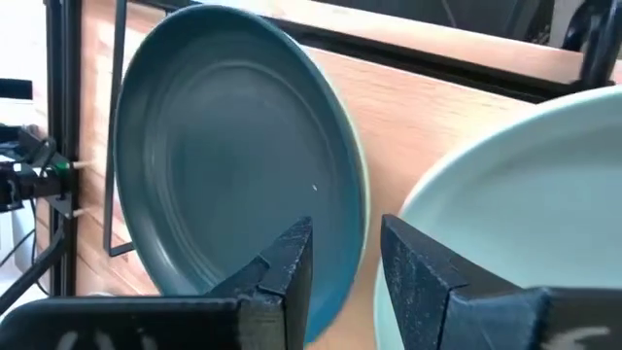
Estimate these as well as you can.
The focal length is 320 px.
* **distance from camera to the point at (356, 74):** 167 mm.
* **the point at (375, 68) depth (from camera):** 161 mm.
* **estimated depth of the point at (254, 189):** 210 mm.
